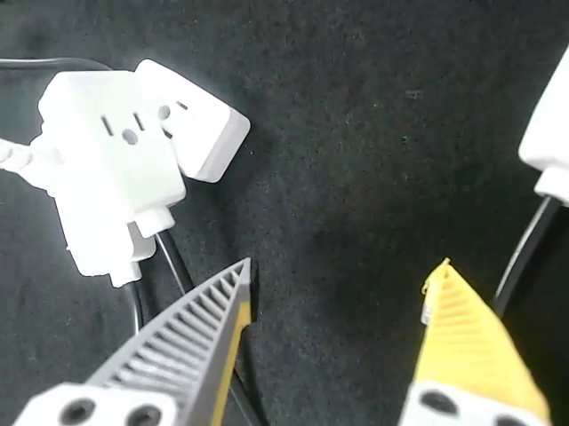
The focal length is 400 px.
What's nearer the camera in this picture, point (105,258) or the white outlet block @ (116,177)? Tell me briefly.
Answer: Closer: the white outlet block @ (116,177)
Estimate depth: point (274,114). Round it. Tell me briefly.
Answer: 0.16 metres from the camera.
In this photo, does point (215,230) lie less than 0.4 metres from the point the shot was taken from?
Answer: yes
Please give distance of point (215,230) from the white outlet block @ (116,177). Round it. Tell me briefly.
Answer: Looks like 0.04 metres.
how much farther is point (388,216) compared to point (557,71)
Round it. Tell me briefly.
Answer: Roughly 0.03 metres.
